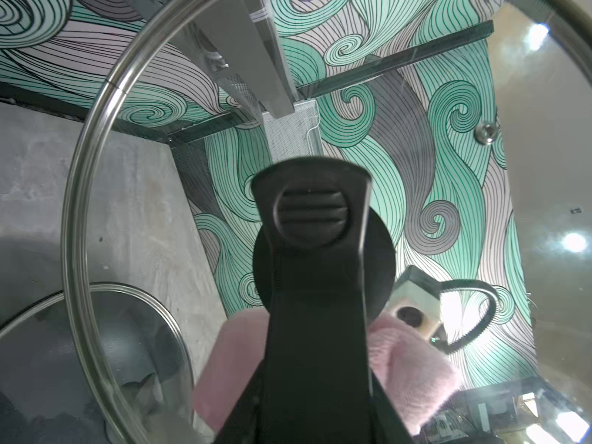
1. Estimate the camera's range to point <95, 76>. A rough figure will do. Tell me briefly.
Close to 44 centimetres.
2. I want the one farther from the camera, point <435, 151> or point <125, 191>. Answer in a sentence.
Point <435, 151> is deeper.
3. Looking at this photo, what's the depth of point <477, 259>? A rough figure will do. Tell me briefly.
About 73 centimetres from the camera.
